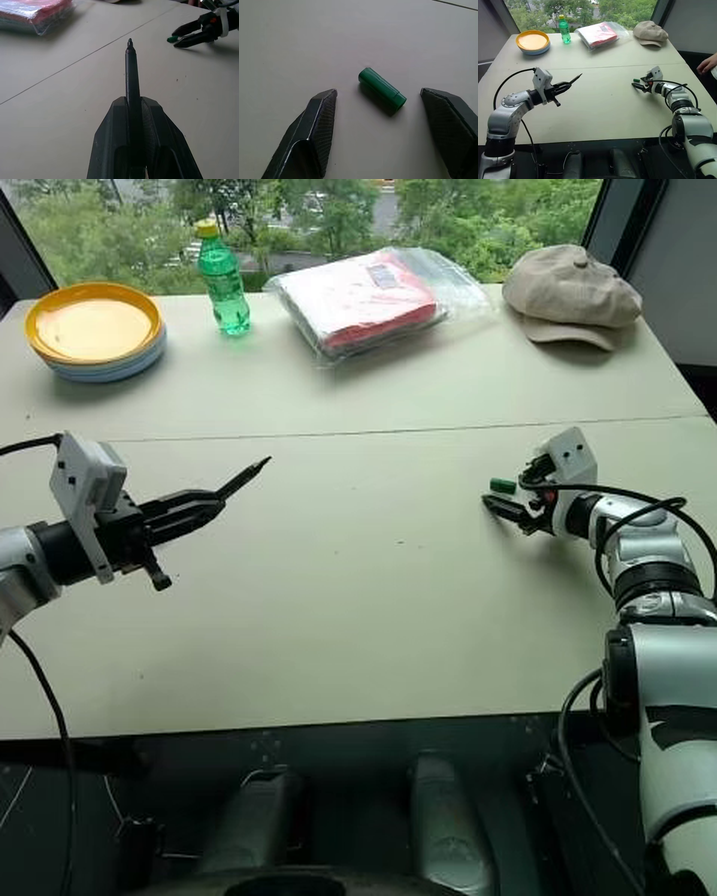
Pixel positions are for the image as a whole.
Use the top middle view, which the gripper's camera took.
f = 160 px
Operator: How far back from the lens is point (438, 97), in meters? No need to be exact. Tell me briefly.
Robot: The range from the camera to point (438, 97) is 0.08 meters.
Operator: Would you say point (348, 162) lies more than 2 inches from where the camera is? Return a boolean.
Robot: True
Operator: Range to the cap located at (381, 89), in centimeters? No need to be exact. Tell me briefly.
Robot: The range from the camera to the cap located at (381, 89) is 9 centimeters.
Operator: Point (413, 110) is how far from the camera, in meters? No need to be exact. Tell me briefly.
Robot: From the viewpoint of this photo, point (413, 110) is 0.10 meters away.
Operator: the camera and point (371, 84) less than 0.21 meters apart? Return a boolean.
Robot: True
